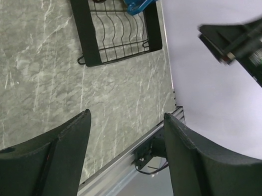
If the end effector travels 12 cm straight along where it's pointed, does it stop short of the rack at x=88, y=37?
yes
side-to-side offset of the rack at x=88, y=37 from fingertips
left 9.2 cm
